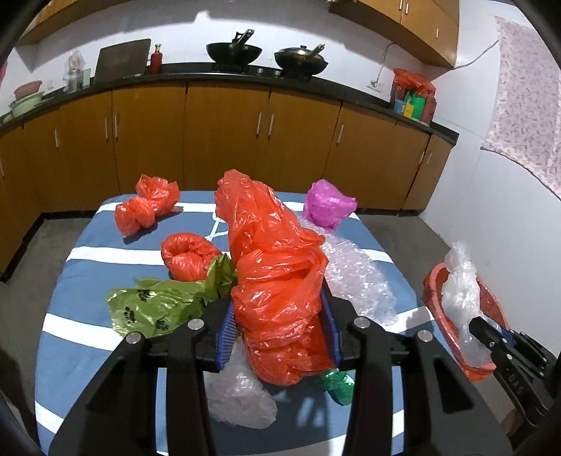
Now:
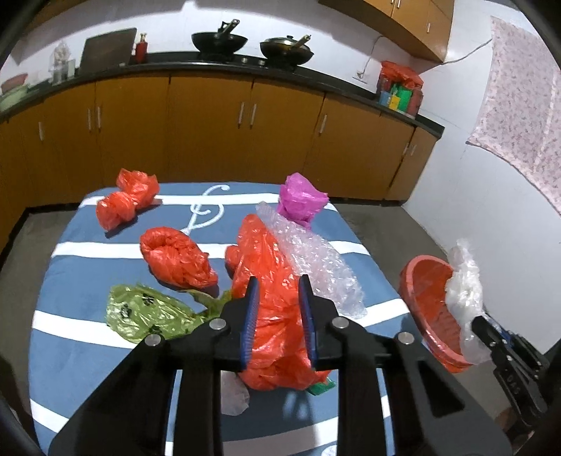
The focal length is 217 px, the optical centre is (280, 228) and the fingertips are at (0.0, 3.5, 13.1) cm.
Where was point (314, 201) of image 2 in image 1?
[342, 207]
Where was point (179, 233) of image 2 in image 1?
[203, 239]
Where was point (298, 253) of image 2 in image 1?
[331, 258]
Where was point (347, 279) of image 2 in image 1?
[379, 284]
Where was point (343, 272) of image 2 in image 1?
[375, 277]
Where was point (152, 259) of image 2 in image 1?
[174, 265]
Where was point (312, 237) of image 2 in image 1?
[342, 242]
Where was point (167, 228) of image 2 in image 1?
[191, 234]
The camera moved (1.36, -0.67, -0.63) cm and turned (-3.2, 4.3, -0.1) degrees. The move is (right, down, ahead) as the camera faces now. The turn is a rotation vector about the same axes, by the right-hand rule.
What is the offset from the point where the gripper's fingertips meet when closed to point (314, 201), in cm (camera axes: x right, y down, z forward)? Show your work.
Match in image 1: (342, 207)
Lens distortion: too large to triangulate
Depth ≈ 25.6 cm
Right of the camera = (x - centre x) * depth / focal length = (314 - 280) * 25.6 / 217 = 4.0 cm
Down from the camera = (y - centre y) * depth / focal length = (201 - 228) * 25.6 / 217 = -3.2 cm
Offset = (right, down, depth) - fingertips = (4.0, -3.2, 25.6) - (0.0, 3.5, 13.1) = (4.0, -6.7, 12.5) cm
Would the fingertips close on that exact spot? no
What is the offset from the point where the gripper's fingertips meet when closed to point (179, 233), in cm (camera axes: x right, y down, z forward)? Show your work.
Match in image 1: (203, 239)
Lens distortion: small
Corrected for the turn = (203, 239) rotated by (3.2, -4.3, 0.1) degrees = (184, 227)
Parallax in y = 227 - 233 = -6 px, too small to triangulate
Depth ≈ 25.0 cm
Right of the camera ≈ -12.5 cm
Down from the camera ≈ 0.6 cm
Offset = (right, down, depth) - fingertips = (-12.5, 0.6, 25.0) - (0.0, 3.5, 13.1) = (-12.5, -2.9, 11.9) cm
Would the fingertips close on that exact spot? no
